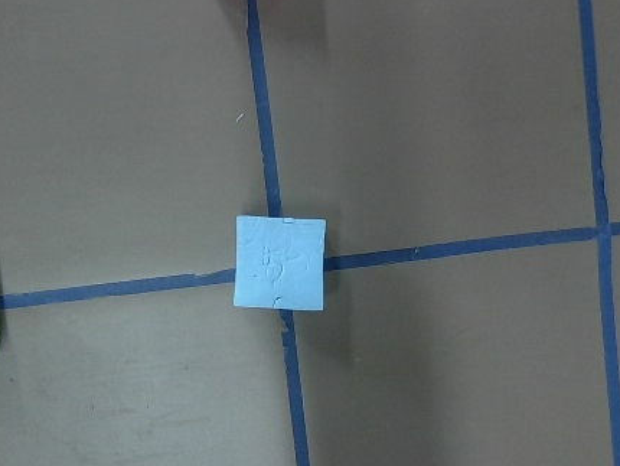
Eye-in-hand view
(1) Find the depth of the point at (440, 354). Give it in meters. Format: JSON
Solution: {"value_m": 0.517}
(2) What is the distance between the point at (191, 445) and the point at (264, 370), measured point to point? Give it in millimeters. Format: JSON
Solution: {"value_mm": 82}
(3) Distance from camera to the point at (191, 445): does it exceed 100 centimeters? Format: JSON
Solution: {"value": false}
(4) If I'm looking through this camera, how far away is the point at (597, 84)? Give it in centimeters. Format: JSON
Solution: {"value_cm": 50.6}
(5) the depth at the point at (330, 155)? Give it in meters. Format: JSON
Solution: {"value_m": 0.505}
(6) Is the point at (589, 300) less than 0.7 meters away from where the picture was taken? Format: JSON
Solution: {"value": true}
